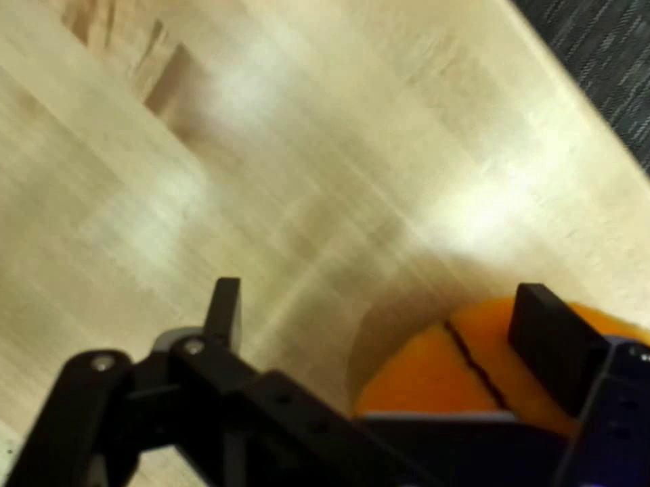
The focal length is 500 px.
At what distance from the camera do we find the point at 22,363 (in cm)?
19.0

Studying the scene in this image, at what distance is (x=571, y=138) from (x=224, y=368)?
0.589 ft

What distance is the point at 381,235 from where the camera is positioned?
20.8cm

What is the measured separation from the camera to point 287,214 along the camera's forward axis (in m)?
0.20

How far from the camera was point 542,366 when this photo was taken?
0.484 ft

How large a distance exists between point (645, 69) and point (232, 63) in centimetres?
133.4

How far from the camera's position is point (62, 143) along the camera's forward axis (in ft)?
0.60

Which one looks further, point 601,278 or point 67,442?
point 601,278

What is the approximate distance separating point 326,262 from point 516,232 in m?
0.08

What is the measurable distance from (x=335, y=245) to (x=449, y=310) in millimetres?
57

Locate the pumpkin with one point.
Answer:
[422, 379]

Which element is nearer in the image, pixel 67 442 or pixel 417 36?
pixel 67 442

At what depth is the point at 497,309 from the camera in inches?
7.26

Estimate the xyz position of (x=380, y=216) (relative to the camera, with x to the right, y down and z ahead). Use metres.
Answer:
(0.022, -0.011, 0.206)

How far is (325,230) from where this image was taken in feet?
0.67

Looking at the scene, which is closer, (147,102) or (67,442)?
(67,442)

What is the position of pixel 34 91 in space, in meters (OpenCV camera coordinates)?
(-0.109, -0.057, 0.178)

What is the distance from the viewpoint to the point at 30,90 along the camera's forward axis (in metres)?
0.18
